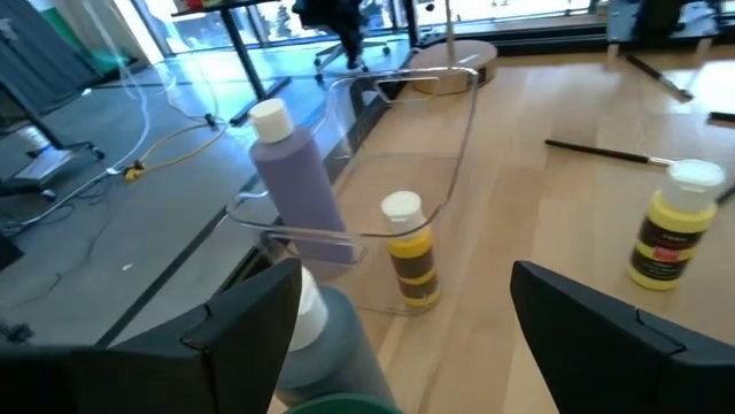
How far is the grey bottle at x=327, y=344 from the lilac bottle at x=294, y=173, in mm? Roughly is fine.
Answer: 158 mm
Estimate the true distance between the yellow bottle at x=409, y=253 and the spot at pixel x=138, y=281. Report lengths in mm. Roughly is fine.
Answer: 1820 mm
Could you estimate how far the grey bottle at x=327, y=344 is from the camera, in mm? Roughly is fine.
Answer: 148 mm
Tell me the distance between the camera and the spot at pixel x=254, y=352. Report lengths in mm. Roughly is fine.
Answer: 76 mm
